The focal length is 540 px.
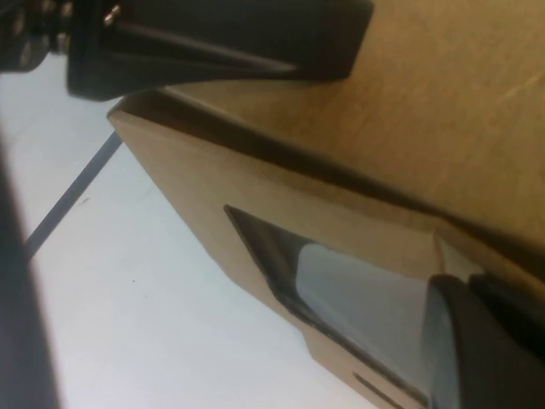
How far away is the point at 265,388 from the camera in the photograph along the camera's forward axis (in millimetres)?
421

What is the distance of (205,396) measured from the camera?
0.436 metres

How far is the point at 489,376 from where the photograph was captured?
74 mm

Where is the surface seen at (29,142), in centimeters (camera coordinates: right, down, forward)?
(-35.0, -9.0, 77.7)

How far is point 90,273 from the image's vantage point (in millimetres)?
570

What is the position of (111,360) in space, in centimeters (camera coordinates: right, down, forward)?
(-14.7, 14.3, 49.1)

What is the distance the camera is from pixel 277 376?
1.391ft

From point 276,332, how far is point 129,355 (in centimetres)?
14.1

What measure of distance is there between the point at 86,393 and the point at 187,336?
10.4 centimetres

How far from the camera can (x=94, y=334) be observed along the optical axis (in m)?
0.516

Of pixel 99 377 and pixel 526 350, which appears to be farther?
pixel 99 377

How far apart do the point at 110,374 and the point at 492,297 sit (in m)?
0.445

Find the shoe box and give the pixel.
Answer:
(251, 211)

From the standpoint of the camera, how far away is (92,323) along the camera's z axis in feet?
1.725

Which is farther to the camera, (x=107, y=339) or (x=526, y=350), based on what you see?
(x=107, y=339)

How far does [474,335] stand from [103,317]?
489mm

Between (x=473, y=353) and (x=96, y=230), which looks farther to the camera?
(x=96, y=230)

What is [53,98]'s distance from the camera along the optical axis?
2.720ft
